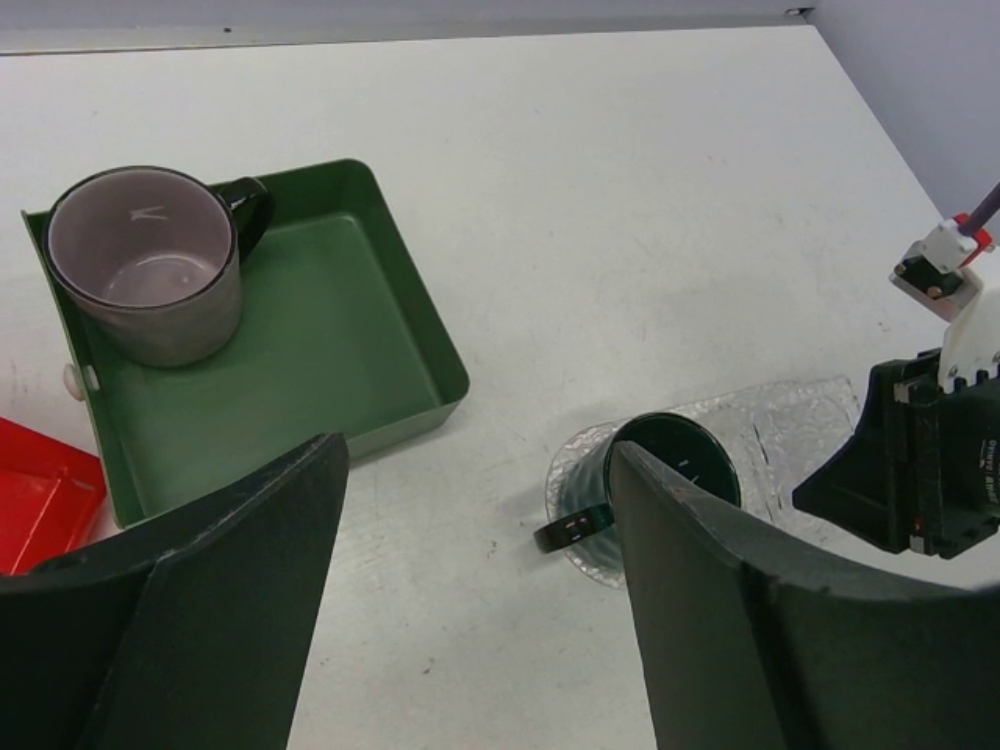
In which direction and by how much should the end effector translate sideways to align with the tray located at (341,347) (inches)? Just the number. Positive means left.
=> +4.0
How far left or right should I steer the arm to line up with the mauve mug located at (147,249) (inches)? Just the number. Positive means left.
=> +8.5
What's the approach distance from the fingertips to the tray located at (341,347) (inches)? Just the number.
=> 7.8
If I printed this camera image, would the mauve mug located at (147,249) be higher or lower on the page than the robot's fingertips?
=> higher
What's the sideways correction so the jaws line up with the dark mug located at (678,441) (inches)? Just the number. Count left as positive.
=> -4.6
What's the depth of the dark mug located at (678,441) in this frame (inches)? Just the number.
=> 15.0
